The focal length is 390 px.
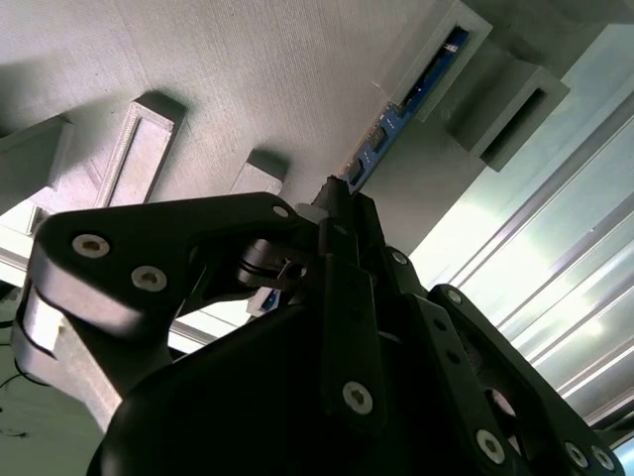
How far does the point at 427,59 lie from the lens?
126mm

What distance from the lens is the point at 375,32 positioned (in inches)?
5.59

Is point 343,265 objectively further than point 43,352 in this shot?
Yes

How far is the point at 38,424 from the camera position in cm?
147.6

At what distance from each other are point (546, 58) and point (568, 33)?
1.0 cm

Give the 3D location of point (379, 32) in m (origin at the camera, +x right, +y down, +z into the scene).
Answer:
(0.023, -0.074, 0.142)

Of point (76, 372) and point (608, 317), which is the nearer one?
point (76, 372)

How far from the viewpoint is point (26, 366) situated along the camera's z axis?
0.08m

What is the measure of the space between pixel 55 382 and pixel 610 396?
0.31 m

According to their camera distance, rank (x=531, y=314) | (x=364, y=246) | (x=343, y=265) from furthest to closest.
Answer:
(x=531, y=314) > (x=364, y=246) > (x=343, y=265)

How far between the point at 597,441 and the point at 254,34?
0.16 metres

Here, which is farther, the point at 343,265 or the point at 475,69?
the point at 475,69

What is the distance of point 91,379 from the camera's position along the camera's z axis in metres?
0.07

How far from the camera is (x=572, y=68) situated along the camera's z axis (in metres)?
0.15

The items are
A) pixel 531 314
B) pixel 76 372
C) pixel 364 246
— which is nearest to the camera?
pixel 76 372

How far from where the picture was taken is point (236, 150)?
0.541ft

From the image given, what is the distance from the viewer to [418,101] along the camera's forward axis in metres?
0.13

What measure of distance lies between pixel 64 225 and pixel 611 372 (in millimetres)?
301

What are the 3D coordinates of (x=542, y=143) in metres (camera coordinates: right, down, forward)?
(0.098, -0.040, 0.169)

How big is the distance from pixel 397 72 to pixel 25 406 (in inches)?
71.66

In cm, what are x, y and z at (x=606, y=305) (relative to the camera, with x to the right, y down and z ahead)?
(16.2, 3.9, 21.5)

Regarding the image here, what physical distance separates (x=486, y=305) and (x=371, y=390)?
16.9cm

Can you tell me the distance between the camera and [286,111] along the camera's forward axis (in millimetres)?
157
